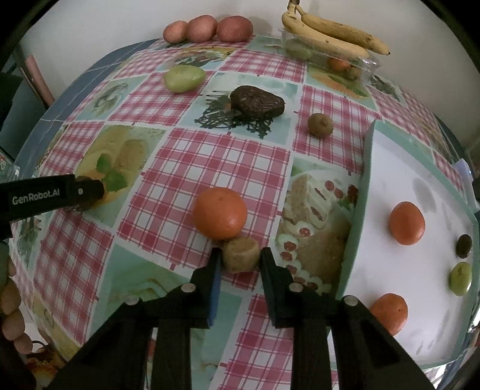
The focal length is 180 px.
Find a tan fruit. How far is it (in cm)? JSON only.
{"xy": [241, 253], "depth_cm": 10.9}
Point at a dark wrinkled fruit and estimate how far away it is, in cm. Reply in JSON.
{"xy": [257, 101], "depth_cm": 15.7}
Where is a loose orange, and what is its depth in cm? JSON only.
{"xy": [220, 211], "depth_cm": 11.3}
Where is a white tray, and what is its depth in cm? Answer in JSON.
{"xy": [387, 168], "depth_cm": 15.4}
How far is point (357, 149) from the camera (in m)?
0.17
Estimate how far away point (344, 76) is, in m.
0.23
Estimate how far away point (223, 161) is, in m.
0.16
